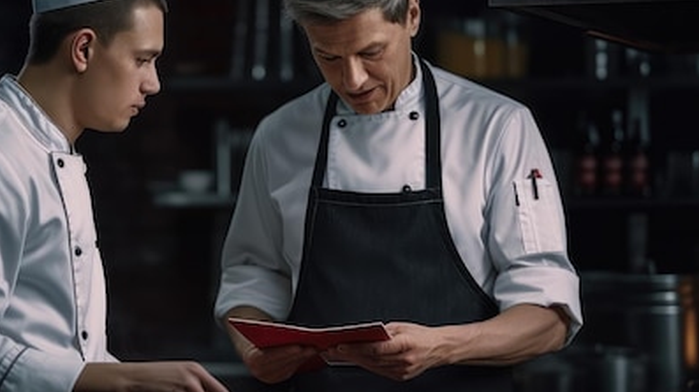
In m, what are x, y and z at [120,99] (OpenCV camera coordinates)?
(-0.32, -0.14, 2.40)

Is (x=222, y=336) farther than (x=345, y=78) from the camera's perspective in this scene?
Yes

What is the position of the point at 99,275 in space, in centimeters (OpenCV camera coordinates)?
(-36, 11, 244)

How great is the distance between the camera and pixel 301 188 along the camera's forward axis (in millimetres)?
3065

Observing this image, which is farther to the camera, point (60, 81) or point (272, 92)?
point (272, 92)

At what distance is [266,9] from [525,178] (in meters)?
2.71

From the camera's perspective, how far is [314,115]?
3122 mm

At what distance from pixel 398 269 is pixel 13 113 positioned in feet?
2.87

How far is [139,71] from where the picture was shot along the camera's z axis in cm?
242

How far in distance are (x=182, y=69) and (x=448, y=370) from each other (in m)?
2.88

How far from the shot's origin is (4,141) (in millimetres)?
2263

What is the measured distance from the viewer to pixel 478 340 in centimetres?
279

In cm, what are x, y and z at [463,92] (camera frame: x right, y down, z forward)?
(21, -19, 310)

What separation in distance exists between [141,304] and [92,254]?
350 centimetres

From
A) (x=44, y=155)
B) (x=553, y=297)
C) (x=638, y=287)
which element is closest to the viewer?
(x=44, y=155)

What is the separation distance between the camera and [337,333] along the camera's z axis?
2.33 meters

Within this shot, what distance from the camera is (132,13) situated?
2418 mm

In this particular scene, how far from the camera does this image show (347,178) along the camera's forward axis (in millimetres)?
3059

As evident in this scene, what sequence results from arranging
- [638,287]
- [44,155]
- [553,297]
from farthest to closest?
[638,287]
[553,297]
[44,155]

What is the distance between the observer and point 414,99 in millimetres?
3067

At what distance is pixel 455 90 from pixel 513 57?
242cm

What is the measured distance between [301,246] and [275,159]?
0.18 metres
